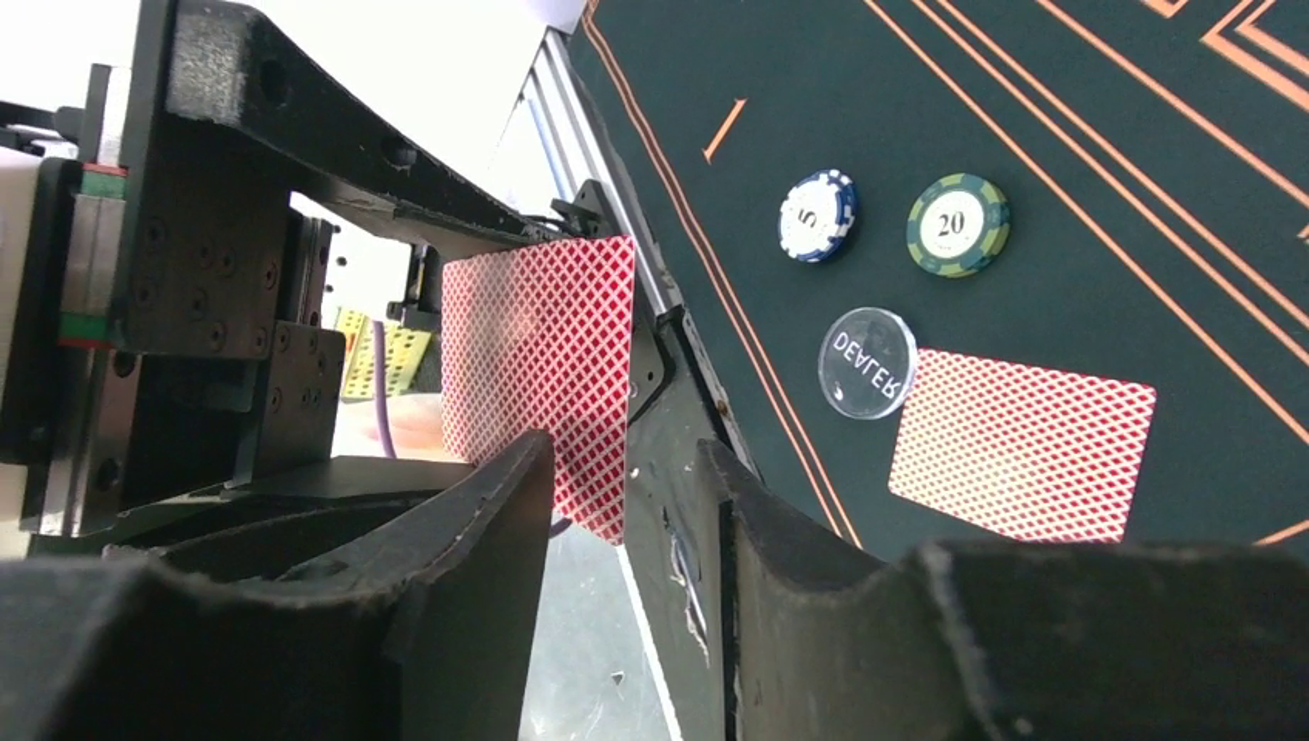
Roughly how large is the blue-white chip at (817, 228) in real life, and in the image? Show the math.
True size ≈ 4.2 cm
Edge pixels: (817, 173), (817, 261)
Size in the image = 261 - 173 = 88 px
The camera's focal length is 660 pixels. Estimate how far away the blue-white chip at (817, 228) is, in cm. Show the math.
Depth = focal length * true size / size in the image = 660 * 4.2 / 88 = 31.5 cm
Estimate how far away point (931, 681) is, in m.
0.032
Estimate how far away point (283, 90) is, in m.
0.119
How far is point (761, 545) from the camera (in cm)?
8.1
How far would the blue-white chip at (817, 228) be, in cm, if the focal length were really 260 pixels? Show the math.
Depth = focal length * true size / size in the image = 260 * 4.2 / 88 = 12.4 cm
